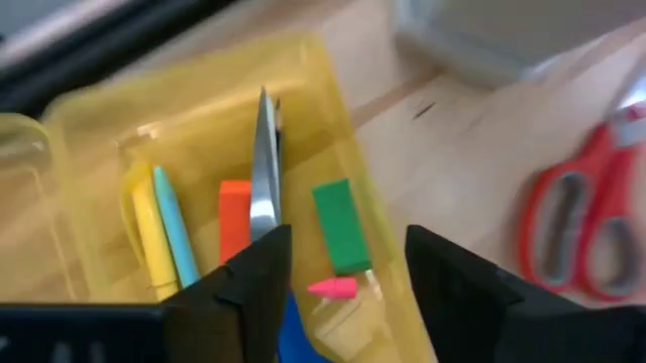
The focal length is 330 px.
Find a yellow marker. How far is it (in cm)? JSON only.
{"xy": [151, 227], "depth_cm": 15.7}
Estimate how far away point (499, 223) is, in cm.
18.2
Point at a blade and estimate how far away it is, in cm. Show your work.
Position in the image: (266, 206)
Opposite edges: (253, 164), (279, 164)
Size in the image = 279 - 253 = 26 px
Real size ≈ 1.2 cm
Depth = focal length × real size / size in the image = 330 × 1.2 / 26 = 15.2 cm
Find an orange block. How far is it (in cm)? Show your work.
Position in the image: (234, 218)
Opposite edges: (219, 221), (248, 221)
Size in the image = 248 - 219 = 29 px
Real size ≈ 1.5 cm
Depth = focal length × real size / size in the image = 330 × 1.5 / 29 = 17.1 cm
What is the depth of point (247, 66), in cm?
17.7
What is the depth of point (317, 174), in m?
0.176
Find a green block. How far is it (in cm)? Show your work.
Position in the image: (338, 224)
Opposite edges: (328, 183), (354, 273)
Size in the image = √((354 - 328)² + (273 - 183)²) = 94 px
Real size ≈ 4.8 cm
Depth = focal length × real size / size in the image = 330 × 4.8 / 94 = 16.9 cm
